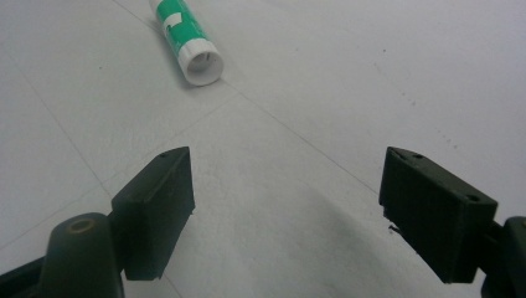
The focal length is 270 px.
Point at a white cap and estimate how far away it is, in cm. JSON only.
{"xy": [200, 58], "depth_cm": 15.7}
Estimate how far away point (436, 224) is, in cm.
7.2
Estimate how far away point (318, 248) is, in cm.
11.5
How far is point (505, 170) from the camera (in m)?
0.14
